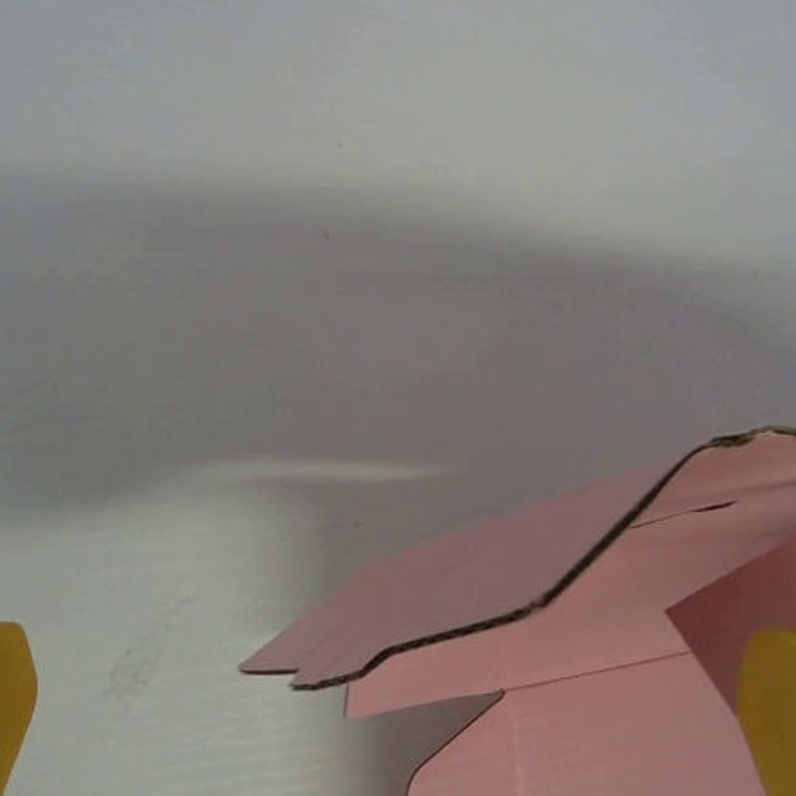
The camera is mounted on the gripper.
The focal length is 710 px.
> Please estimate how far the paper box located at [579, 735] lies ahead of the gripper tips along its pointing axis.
8.1 centimeters
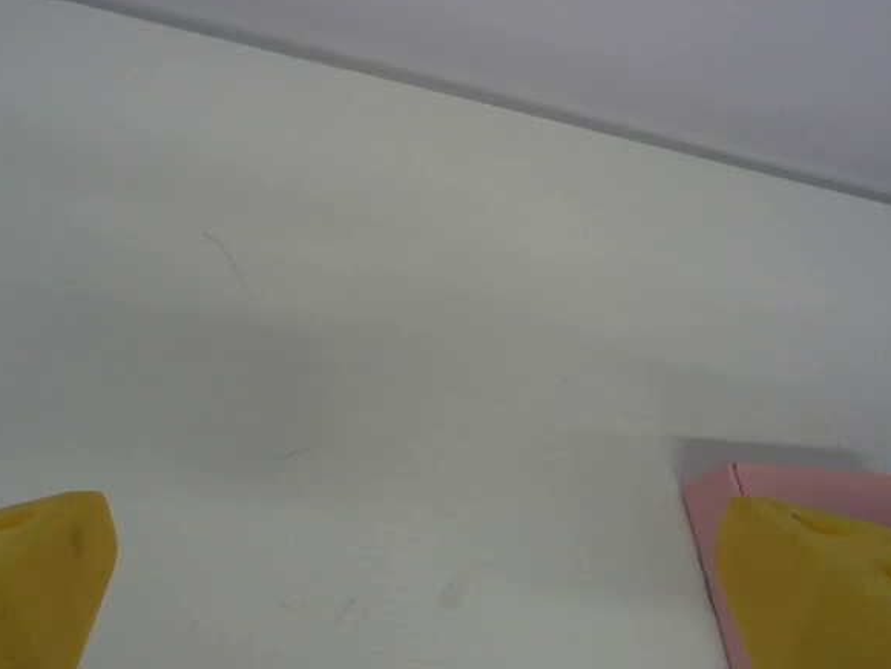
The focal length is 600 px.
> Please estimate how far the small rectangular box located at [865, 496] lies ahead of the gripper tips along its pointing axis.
16.2 centimeters
